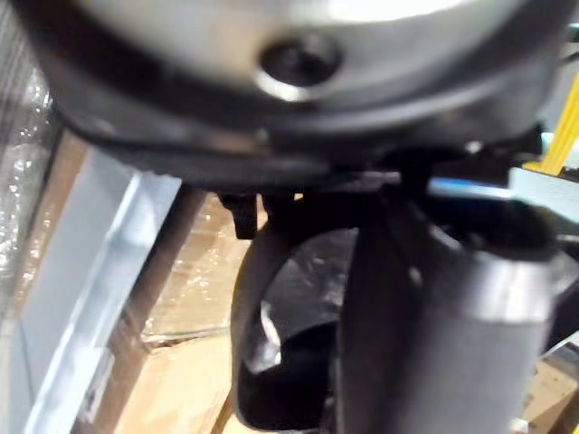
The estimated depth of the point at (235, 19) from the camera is 3.8cm.
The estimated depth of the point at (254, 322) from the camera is 9.6cm.
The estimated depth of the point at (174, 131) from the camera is 4.9cm.
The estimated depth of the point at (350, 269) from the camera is 7.0cm.
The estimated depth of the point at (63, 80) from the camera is 4.4cm.
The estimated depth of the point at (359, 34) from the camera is 3.9cm.
